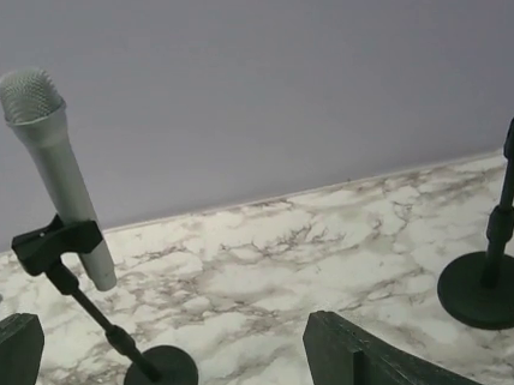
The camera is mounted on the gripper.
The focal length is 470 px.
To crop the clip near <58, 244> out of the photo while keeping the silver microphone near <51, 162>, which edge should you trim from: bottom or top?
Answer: Bottom
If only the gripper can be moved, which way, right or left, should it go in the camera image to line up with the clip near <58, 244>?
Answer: Left
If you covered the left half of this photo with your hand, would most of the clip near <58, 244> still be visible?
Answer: No
